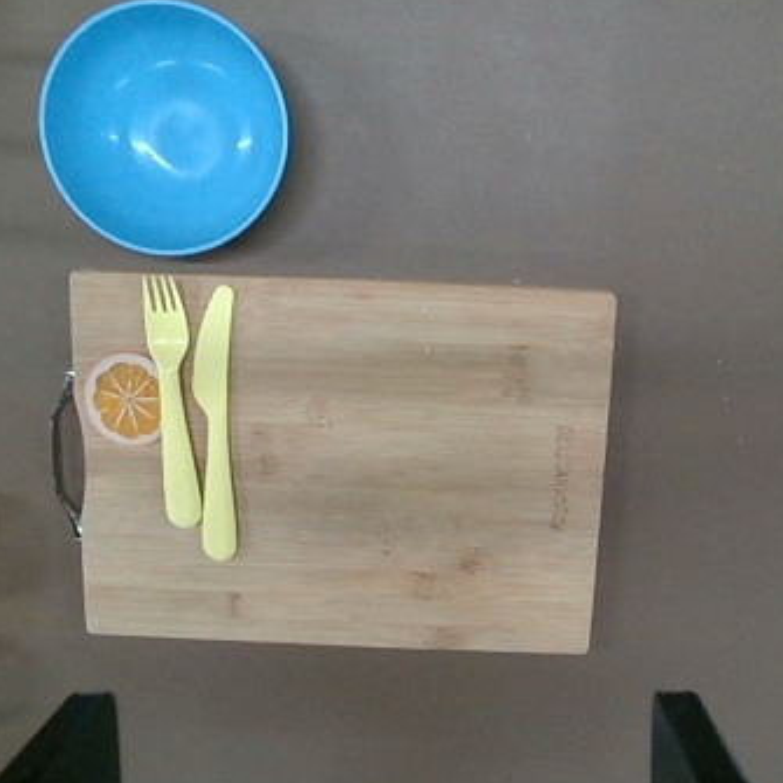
Say the move that gets the fingers lined up with the orange seen at (122,400).
Answer: 187 millimeters to the left, 9 millimeters up
Tool tip moves 500 millimeters along its heading. Still short of the orange seen at (122,400) afterwards?
Answer: nope
